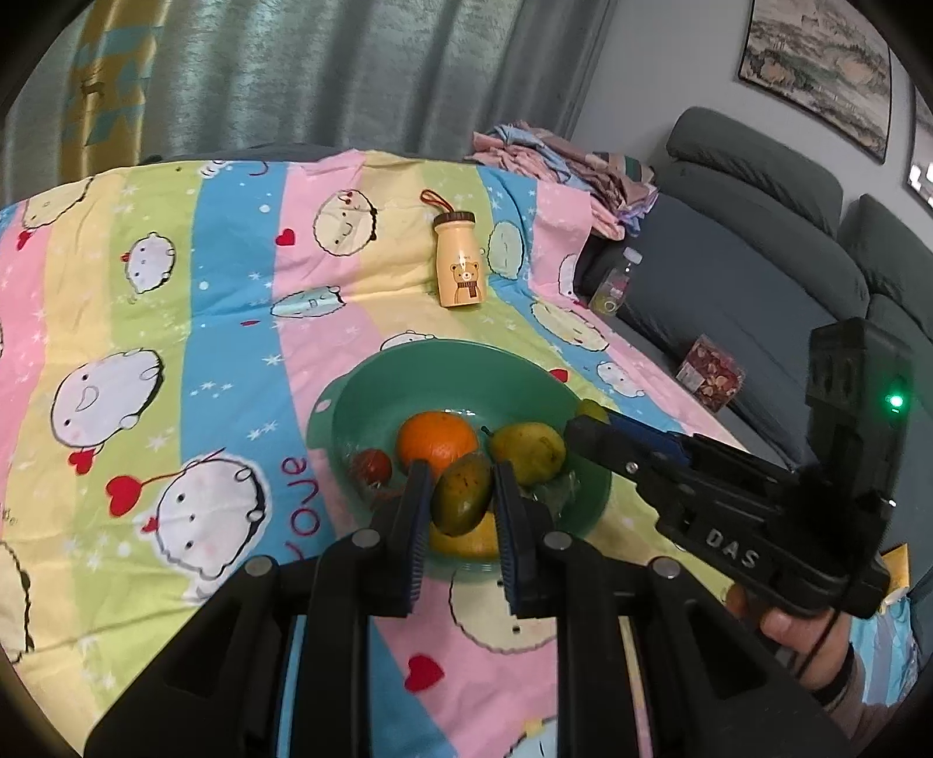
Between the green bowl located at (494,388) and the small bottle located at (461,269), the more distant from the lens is the small bottle.
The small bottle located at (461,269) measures 6.6 cm across.
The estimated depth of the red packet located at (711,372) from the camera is 55.1 cm.
